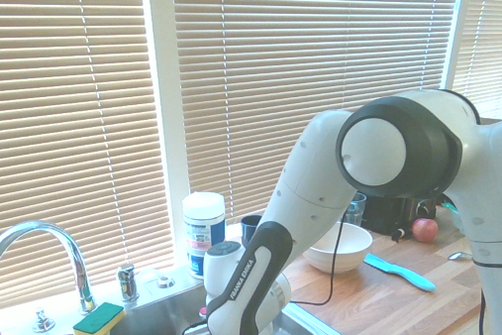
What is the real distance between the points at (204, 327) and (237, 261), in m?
0.179
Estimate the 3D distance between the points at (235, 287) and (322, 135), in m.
0.265
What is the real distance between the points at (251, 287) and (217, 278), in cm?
15.1
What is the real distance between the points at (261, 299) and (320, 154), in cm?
23.9
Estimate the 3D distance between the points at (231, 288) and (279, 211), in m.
0.150
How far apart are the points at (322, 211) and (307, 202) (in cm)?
2.5
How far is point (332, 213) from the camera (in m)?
0.550
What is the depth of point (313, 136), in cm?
51.4
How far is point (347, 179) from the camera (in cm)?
51.6
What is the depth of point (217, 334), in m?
0.656
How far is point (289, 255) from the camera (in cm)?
56.7
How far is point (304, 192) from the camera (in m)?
0.539
